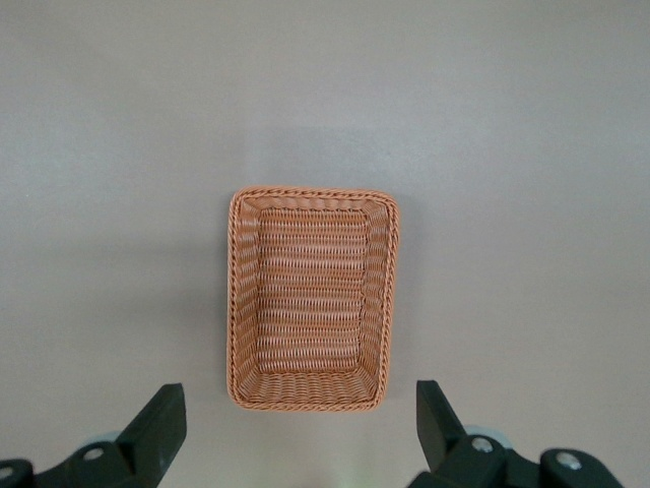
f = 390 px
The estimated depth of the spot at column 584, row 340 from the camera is 67 cm.
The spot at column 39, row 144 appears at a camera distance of 59 cm.
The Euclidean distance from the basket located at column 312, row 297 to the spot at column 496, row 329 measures 31 cm.
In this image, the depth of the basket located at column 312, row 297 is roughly 64 cm.
